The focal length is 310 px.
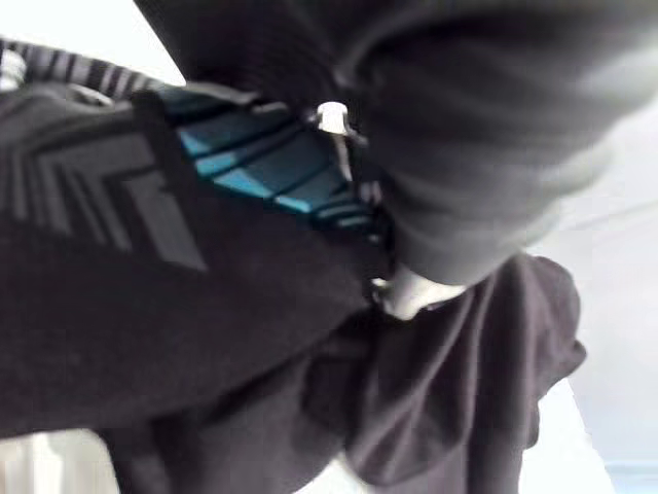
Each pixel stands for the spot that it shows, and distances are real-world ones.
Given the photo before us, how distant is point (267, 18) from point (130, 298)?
0.079 metres

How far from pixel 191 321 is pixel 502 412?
13.7 centimetres

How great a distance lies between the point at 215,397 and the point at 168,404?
0.039 ft

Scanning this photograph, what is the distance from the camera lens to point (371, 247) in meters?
0.097

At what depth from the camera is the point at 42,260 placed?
77 millimetres

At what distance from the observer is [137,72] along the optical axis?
0.127 m

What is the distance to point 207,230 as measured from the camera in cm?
8.8

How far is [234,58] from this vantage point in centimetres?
9.1

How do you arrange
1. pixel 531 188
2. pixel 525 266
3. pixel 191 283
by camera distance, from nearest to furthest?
pixel 531 188
pixel 191 283
pixel 525 266

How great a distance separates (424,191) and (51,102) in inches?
4.51

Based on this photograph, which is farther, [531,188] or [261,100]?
[261,100]

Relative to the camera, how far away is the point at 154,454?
86 mm

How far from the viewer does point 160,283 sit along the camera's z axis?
0.267 ft

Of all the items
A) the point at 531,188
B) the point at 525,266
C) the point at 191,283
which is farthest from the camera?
the point at 525,266

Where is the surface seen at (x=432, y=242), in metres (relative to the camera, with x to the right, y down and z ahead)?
(0.023, -0.004, 0.076)

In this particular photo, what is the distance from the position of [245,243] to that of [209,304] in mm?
19

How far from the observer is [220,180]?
0.092m

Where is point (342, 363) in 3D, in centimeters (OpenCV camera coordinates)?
(0.1, 3.7, 10.9)

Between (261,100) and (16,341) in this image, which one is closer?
(16,341)

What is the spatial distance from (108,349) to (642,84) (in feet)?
0.376

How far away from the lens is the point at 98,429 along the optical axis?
0.081 metres

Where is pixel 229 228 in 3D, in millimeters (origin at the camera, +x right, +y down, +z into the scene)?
(-31, -8, 88)

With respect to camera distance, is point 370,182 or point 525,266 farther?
point 525,266
